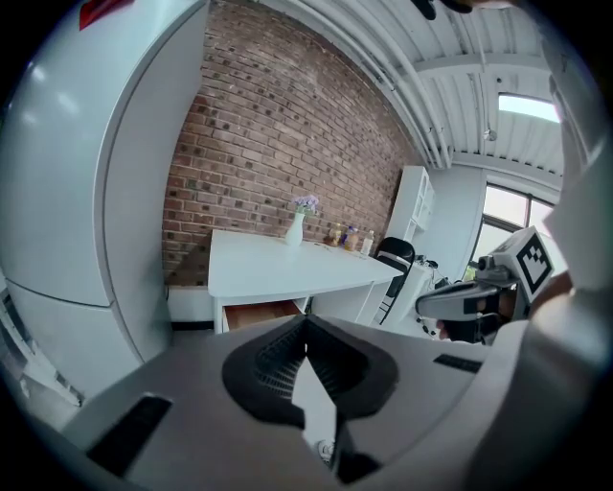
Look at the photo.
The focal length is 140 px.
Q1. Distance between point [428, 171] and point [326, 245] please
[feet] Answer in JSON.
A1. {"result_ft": 9.0}

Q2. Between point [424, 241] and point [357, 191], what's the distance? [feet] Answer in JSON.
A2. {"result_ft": 5.9}

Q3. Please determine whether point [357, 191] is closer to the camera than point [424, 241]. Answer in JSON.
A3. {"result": true}

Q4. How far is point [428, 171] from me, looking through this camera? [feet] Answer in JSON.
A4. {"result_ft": 6.9}

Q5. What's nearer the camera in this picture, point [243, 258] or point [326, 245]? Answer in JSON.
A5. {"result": "point [243, 258]"}

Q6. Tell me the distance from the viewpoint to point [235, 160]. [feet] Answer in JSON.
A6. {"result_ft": 2.3}

